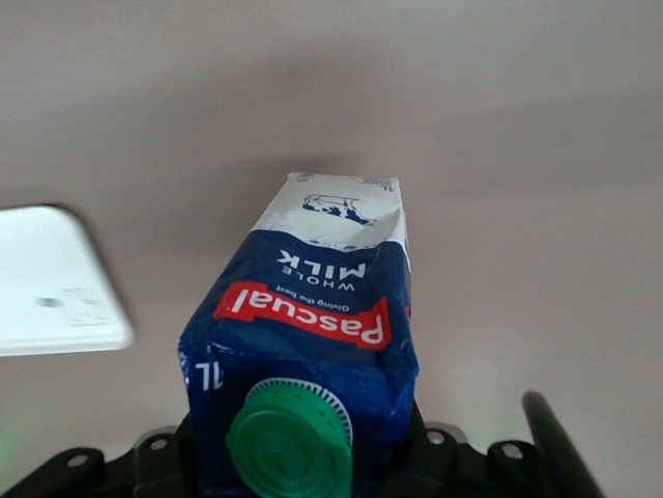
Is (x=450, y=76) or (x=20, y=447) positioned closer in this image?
(x=450, y=76)

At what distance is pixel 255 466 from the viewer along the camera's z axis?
0.102m

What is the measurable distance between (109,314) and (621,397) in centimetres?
70.6

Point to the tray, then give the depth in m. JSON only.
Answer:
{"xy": [52, 285], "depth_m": 0.524}

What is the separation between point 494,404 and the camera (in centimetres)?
56.9

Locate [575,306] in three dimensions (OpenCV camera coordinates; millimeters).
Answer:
(288, 67, 475)

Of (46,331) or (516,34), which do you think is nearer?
(516,34)

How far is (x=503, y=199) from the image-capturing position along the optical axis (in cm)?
41.8

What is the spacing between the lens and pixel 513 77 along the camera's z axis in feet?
1.183

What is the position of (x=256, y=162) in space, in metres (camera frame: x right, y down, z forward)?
(-0.082, -0.093, 0.423)

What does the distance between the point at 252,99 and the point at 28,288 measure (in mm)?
409

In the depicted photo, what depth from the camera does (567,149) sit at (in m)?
0.388

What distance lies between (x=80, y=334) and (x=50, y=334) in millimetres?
47

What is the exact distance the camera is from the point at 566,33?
34.1 centimetres

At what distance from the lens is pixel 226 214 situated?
0.456m

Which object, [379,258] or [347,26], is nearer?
[379,258]

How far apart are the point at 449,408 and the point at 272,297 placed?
0.538m

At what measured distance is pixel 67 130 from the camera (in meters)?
0.424
